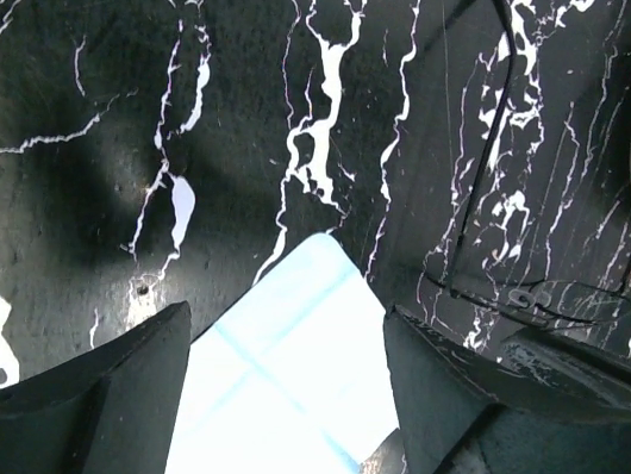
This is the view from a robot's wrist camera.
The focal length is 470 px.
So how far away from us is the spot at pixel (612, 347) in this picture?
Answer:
36.6 centimeters
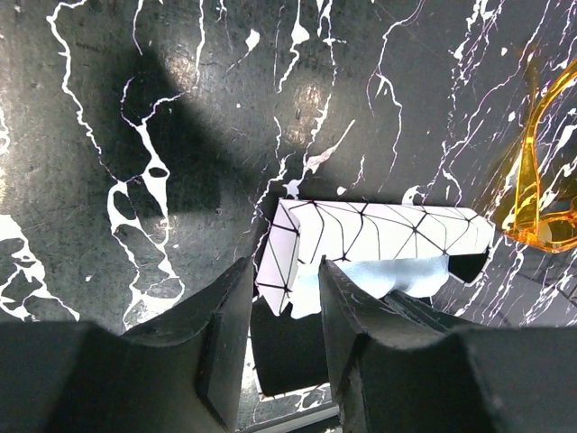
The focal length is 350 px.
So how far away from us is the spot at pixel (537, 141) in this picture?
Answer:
26.0 centimeters
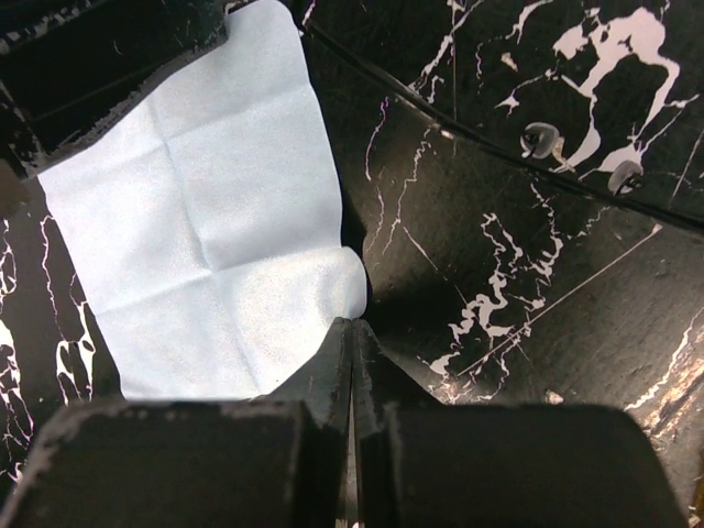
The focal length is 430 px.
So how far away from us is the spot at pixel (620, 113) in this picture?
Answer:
11.2 centimeters
